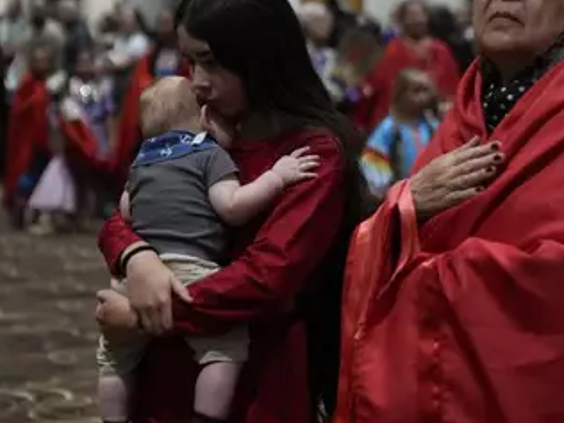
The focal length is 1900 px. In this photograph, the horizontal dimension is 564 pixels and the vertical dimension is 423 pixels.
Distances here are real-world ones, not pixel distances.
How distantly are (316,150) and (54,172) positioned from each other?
33.5ft

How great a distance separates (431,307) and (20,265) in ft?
28.6

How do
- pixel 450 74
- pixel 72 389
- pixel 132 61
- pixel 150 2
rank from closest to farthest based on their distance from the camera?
pixel 72 389, pixel 450 74, pixel 132 61, pixel 150 2

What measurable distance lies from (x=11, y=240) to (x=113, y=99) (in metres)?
1.48

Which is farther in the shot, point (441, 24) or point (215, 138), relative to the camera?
point (441, 24)

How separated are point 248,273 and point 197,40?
379 millimetres

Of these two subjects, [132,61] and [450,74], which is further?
[132,61]

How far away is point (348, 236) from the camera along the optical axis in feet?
9.92

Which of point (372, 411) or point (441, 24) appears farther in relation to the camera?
point (441, 24)

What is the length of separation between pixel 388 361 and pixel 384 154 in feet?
16.9

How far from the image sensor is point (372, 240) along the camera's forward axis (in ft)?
9.26

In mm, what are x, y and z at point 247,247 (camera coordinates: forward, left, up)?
(2934, 54, -55)

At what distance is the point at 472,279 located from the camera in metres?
2.65

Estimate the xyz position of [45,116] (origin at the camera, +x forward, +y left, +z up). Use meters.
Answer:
(13.38, 1.66, 0.66)

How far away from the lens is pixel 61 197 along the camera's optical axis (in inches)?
510

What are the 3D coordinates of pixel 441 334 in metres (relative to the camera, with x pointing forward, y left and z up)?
(2.70, -0.23, -0.17)

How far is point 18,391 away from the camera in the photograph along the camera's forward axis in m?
7.14

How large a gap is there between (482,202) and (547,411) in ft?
1.02

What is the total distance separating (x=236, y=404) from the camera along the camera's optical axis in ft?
9.61

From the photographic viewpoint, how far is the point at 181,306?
9.32 feet

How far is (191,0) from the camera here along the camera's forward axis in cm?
295

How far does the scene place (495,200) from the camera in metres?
2.71

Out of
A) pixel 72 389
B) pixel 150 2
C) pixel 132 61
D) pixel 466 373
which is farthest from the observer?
pixel 150 2
